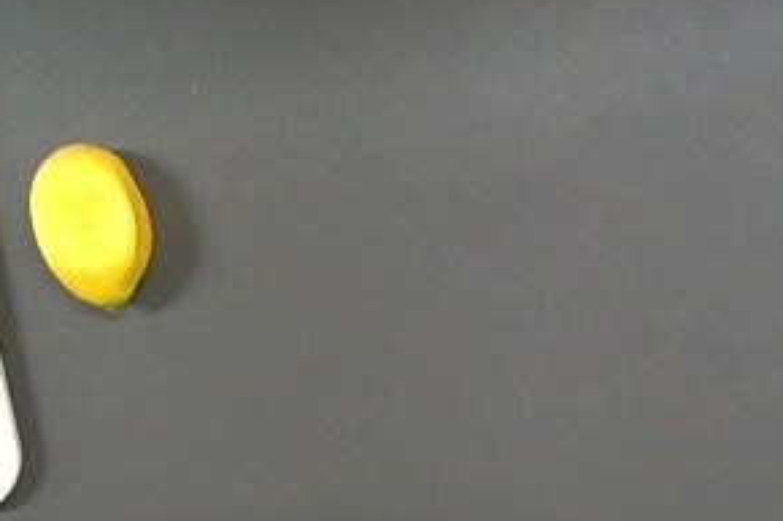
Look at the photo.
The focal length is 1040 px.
Give the true size of the yellow lemon at (87, 206) along its longest axis. Round it.
about 8 centimeters

How wide does the hand have to open to take the yellow lemon at (87, 206)? Round it.
about 6 centimeters

From the camera, how far is the yellow lemon at (87, 206)? Round it.
about 53 centimeters

